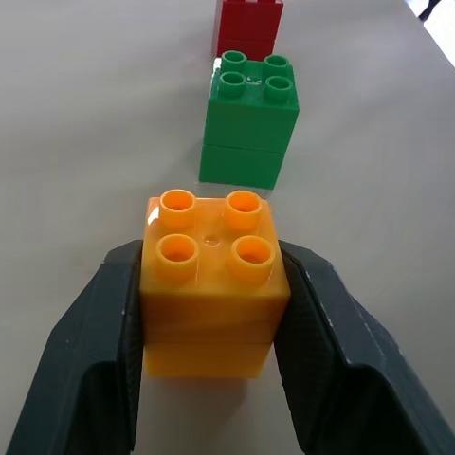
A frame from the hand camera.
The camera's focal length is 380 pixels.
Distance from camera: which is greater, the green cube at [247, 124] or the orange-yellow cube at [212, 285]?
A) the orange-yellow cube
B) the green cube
B
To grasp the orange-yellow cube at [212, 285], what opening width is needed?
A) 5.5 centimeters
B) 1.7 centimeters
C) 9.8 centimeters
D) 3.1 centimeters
D
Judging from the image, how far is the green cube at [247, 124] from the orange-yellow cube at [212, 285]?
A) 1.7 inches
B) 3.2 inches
B
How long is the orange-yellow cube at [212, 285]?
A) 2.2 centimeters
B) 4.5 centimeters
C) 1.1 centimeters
B
